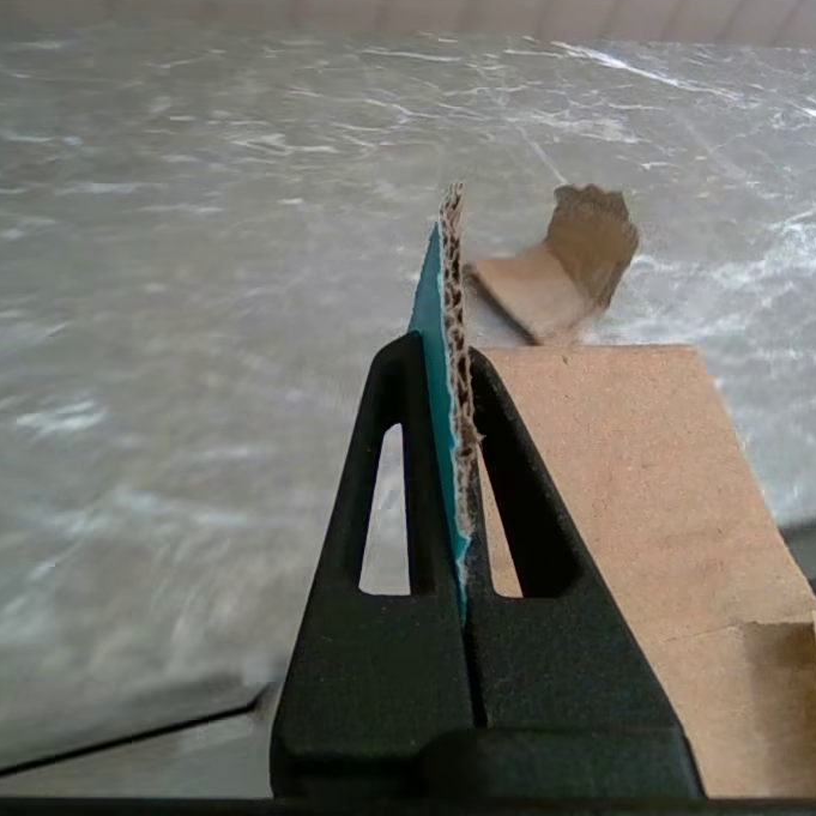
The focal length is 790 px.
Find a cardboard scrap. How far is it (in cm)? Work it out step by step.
Location: (550, 284)
Endpoints: (509, 315), (627, 212)
Apparent span = √((627 - 509)² + (315 - 212)²) = 157 px
Real span ≈ 10.3 cm
Depth = focal length · real span / apparent span = 790 · 10.3 / 157 = 51.8 cm
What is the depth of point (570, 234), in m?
0.53
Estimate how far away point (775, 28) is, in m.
0.84
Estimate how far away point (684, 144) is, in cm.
69.0
